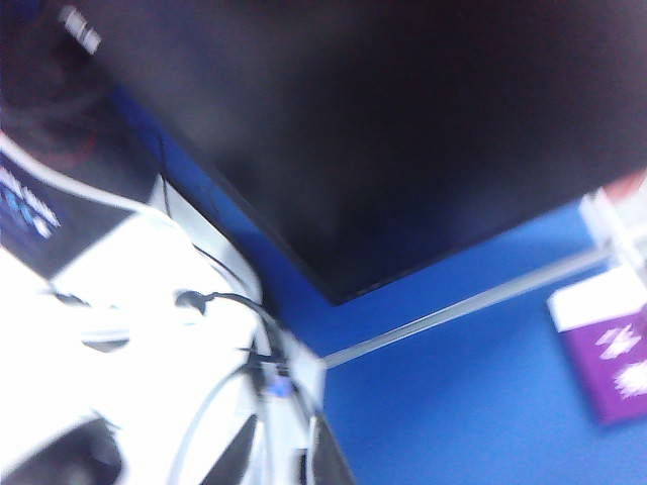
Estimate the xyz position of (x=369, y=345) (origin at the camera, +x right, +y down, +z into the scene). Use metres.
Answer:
(0.064, 0.167, 0.735)

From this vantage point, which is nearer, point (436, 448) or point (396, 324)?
point (436, 448)

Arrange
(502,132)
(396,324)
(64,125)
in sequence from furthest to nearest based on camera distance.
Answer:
(396,324) → (64,125) → (502,132)

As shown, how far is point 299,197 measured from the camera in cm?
39.6

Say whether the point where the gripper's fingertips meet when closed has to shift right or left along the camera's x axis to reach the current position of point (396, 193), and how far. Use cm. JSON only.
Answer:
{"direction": "right", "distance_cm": 6.5}

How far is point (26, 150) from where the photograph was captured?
1.324ft

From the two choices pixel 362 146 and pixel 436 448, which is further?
pixel 436 448

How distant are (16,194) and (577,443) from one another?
0.557 meters

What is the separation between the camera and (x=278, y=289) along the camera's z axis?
0.671 m

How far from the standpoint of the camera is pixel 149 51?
0.337 m

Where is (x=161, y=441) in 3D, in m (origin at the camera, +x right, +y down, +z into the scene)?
(-0.145, 0.173, 0.400)

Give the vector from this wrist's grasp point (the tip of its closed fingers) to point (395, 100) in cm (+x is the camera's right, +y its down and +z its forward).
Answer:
(5.6, -13.8, 23.4)

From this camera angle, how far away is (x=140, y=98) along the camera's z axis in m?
0.362

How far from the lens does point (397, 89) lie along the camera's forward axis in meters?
0.324

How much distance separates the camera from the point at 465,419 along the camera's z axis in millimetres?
543

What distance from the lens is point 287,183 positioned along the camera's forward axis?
1.276 ft

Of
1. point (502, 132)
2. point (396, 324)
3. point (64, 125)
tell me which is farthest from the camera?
point (396, 324)

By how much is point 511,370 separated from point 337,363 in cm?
28.9

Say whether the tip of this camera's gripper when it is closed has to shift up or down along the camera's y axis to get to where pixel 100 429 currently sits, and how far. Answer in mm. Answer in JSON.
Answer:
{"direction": "down", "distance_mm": 100}

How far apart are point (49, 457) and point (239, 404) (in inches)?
9.93

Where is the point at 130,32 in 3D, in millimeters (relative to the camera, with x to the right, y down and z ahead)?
(-142, -149, 330)

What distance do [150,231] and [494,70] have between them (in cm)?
36.8

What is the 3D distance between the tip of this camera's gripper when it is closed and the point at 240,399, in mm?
470

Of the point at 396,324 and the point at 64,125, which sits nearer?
the point at 64,125

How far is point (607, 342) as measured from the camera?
1.688 feet

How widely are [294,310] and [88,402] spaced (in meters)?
0.364

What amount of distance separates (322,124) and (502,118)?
5.12 inches
